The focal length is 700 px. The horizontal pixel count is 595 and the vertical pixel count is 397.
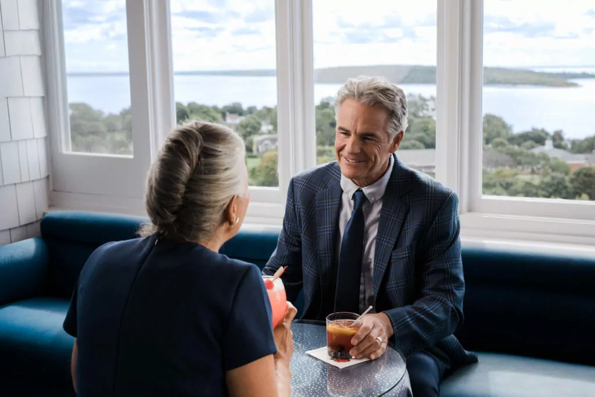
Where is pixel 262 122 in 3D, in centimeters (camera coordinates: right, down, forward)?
(-17, -37, 341)

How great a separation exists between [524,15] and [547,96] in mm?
330

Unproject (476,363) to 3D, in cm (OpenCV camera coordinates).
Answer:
(61, 56, 240)

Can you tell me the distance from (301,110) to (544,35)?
3.58 ft

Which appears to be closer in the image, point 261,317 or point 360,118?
point 261,317

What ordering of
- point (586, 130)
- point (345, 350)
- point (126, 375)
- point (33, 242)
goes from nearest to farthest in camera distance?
point (126, 375), point (345, 350), point (586, 130), point (33, 242)

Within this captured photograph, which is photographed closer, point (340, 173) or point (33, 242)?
point (340, 173)

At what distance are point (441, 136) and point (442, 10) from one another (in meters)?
0.51

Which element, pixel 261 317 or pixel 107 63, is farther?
pixel 107 63

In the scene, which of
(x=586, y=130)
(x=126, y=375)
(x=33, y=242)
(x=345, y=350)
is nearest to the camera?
(x=126, y=375)

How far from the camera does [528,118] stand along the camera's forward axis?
283 cm

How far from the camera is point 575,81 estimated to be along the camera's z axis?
2756 mm

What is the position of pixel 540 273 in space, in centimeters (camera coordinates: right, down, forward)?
(85, 26, 247)

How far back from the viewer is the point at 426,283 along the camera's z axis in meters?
2.15

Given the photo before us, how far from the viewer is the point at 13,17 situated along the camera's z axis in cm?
360

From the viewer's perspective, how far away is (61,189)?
393cm

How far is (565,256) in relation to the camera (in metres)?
2.46

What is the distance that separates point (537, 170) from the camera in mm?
2844

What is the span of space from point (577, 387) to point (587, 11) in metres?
1.43

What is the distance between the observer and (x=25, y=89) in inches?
146

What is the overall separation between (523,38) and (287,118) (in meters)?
1.08

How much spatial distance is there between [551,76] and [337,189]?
111 centimetres

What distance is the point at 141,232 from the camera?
4.58ft
